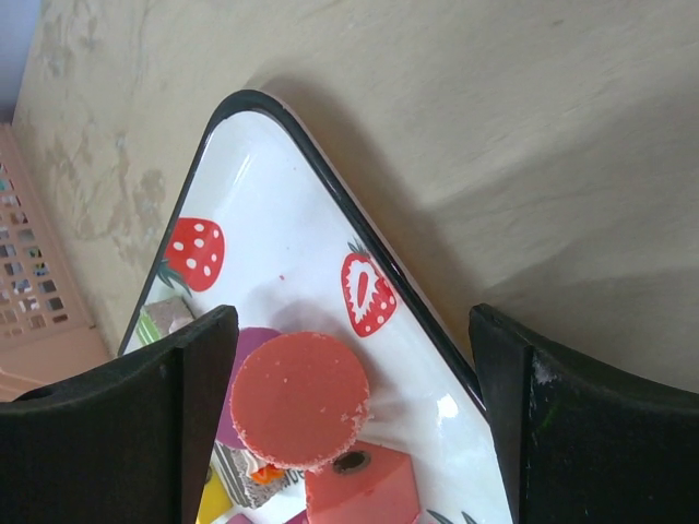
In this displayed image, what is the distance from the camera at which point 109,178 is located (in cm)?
33.7

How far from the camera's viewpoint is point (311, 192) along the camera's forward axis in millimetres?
180

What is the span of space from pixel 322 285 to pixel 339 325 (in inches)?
0.76

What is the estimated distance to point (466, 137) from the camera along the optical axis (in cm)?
13.6

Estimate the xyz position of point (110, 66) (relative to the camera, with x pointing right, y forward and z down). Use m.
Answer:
(-0.167, 0.287, -0.137)

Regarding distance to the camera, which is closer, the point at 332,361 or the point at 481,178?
the point at 481,178

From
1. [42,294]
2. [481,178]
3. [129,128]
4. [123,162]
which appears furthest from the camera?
[42,294]

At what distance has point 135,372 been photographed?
0.284ft

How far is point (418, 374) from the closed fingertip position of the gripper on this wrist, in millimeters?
41

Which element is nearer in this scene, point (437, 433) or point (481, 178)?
point (481, 178)

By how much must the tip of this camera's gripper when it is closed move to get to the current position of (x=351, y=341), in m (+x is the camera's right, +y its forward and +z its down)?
(-0.001, 0.038, 0.016)

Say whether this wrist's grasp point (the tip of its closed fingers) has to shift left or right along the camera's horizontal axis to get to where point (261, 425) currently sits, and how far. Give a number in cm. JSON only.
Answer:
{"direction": "left", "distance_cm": 3.4}

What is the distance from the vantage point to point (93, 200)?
0.373m

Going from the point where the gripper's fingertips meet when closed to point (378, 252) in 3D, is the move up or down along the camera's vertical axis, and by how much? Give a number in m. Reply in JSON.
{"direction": "up", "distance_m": 0.021}

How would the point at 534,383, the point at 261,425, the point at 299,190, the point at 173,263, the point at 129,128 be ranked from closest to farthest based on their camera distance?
the point at 534,383, the point at 261,425, the point at 299,190, the point at 173,263, the point at 129,128

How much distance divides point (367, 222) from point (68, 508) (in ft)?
0.396

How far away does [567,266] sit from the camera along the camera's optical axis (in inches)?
4.97

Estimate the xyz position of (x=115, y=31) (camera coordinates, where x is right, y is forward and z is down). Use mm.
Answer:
(-154, 270, -151)

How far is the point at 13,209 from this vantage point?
1.505 feet

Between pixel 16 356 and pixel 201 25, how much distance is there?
1.276 feet

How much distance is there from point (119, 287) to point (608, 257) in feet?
1.286

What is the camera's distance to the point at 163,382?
0.302 ft

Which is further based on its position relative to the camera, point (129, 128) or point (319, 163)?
point (129, 128)

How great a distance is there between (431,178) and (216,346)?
89 mm

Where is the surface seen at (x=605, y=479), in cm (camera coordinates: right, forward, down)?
(4.1, 7.0, 3.5)

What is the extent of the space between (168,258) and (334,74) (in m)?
0.165

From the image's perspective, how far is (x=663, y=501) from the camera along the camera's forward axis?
6.1 centimetres
